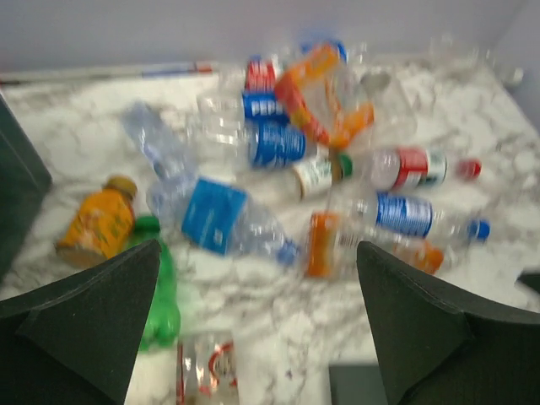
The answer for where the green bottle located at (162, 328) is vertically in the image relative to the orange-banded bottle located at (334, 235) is down.
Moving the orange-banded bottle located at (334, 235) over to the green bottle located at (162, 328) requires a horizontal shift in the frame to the left.
